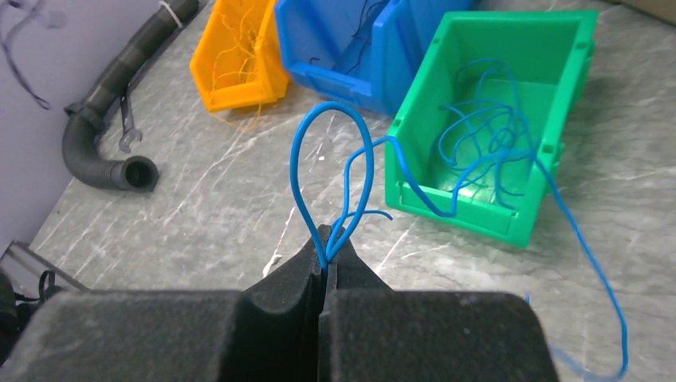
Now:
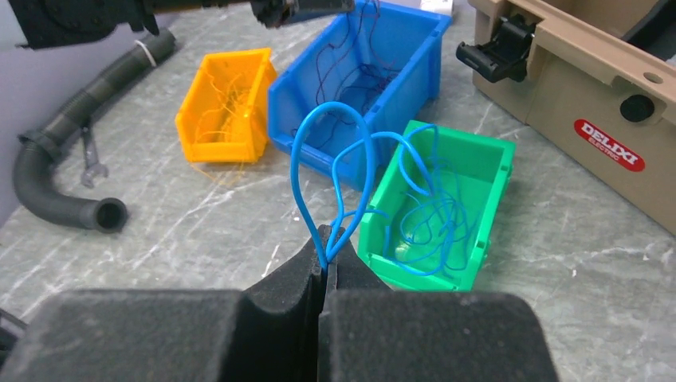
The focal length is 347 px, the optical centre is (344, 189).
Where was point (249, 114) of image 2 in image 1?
[260, 46]
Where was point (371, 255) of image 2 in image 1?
[402, 184]
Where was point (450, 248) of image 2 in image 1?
[507, 171]
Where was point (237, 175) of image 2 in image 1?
[260, 120]
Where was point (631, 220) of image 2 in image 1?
out of view
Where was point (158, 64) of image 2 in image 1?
[184, 25]
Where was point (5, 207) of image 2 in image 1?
[63, 179]
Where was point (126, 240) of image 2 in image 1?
[157, 199]
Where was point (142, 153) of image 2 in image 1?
[171, 113]
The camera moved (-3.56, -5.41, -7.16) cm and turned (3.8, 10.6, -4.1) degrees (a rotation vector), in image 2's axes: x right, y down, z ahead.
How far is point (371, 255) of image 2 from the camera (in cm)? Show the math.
Match in image 1: (402, 184)
Lens distortion: small
Without the rotation = (402, 184) rotated by (-3.8, -10.6, 4.1) degrees = (337, 209)
Disparity in y = 209 - 255 = -46 px
Pixels from centre = 209 - 189 = 20 px
Depth = (focal length * move down - pixels from centre * move ahead) / disparity = (347 * (-5.41) - 20 * (-7.16)) / (-46) = (-1877.27 - (-143.2)) / (-46) = -1734.07 / (-46) = 37.7 cm
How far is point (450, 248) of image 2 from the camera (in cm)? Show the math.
Match in image 1: (507, 171)
Lens distortion: small
Without the rotation = (507, 171) rotated by (-3.8, -10.6, 4.1) degrees = (434, 203)
Disparity in y = 203 - 248 = -45 px
Pixels from centre = 203 - 189 = 14 px
Depth = (focal length * move down - pixels from centre * move ahead) / disparity = (347 * (-5.41) - 14 * (-7.16)) / (-45) = (-1877.27 - (-100.24)) / (-45) = -1777.03 / (-45) = 39.5 cm
